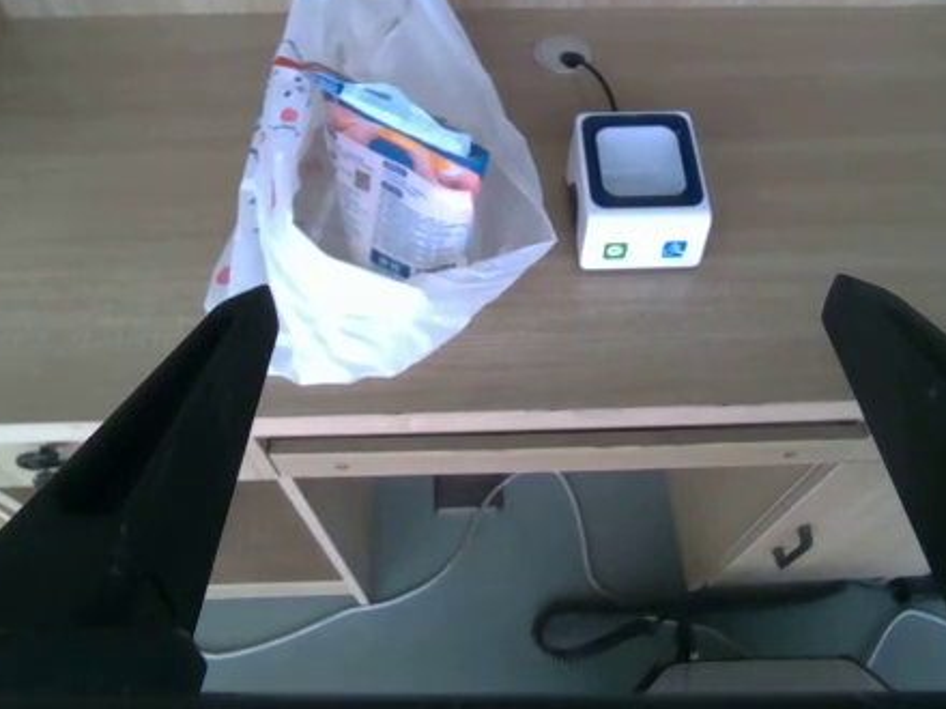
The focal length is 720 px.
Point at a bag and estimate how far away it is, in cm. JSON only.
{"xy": [375, 29], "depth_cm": 60.0}
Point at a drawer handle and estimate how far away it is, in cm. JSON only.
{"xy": [785, 557], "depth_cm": 85.5}
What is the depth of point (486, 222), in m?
0.540
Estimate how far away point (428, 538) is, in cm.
116.0
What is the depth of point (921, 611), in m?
1.112
